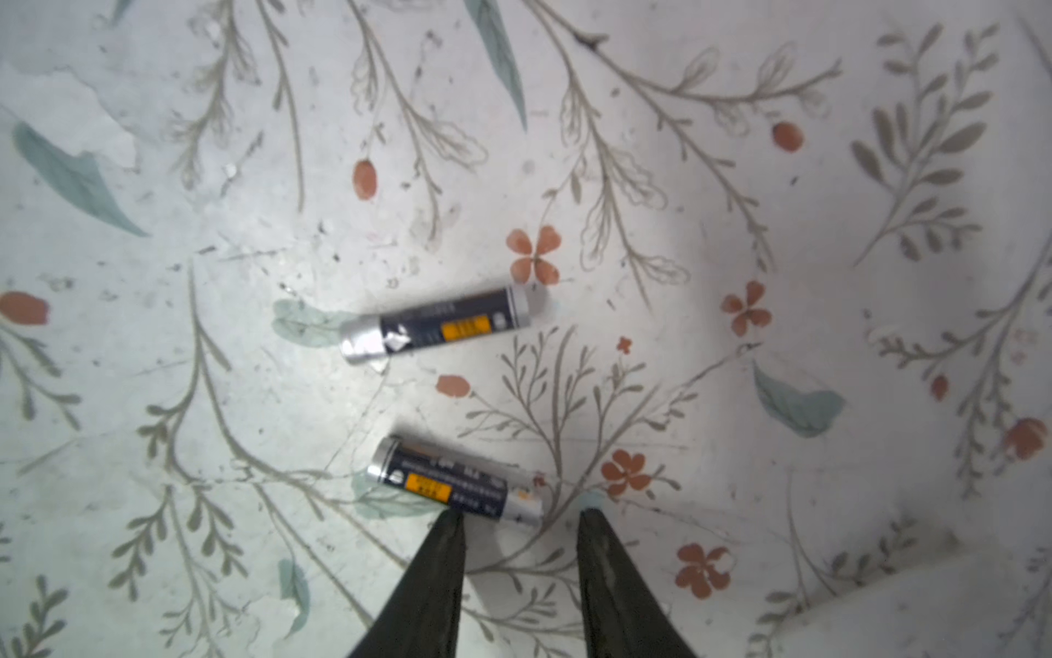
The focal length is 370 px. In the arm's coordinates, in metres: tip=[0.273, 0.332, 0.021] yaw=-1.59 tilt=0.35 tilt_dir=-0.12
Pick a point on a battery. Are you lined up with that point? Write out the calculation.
Battery: pixel (418, 467)
Where the gripper would land: (518, 527)
Offset right in the picture ≈ -0.025 m
Offset up in the picture ≈ 0.018 m
Picture right, in the arm's axes = (cos(yaw), sin(yaw)) = (cos(-1.59), sin(-1.59)) = (-0.019, -1.000)
Picture up, in the arm's axes = (-sin(yaw), cos(yaw)) = (1.000, -0.019)
Move = offset right × picture right + offset up × picture up = -0.025 × (-0.019, -1.000) + 0.018 × (1.000, -0.019) = (0.018, 0.025) m
New position = tip + move = (0.273, 0.332) + (0.018, 0.025) = (0.291, 0.357) m
Length of the move = √(0.018² + 0.025²) = 0.031 m
Lined up (within 0.02 m)? 0.031 ≥ 0.02, so no
